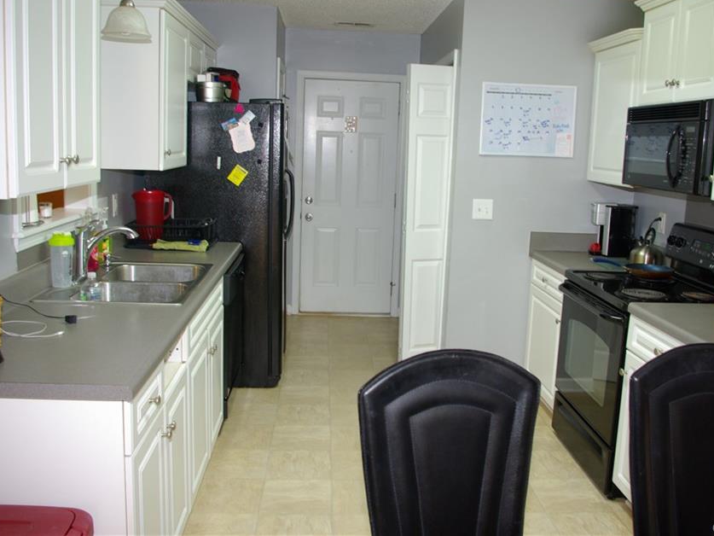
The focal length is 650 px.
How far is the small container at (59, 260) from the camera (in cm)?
271.6
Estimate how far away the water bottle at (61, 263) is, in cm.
271.6
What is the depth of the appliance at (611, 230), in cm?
404.7
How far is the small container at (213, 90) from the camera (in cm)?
399.2
